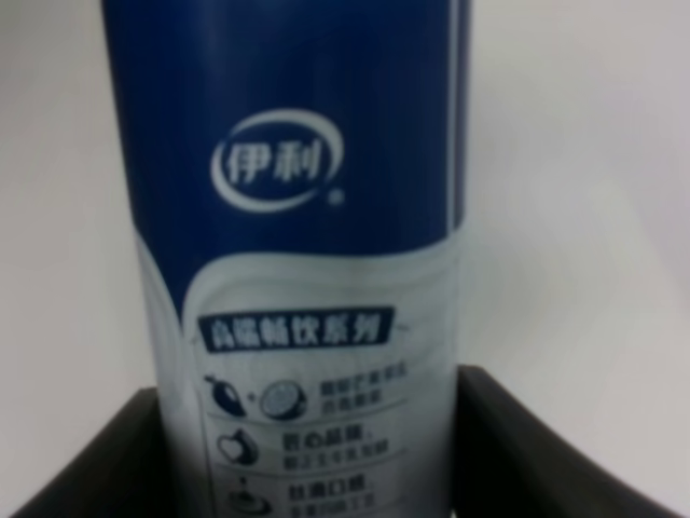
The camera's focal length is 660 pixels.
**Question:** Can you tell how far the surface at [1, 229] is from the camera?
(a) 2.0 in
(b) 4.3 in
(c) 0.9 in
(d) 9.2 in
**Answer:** (d)

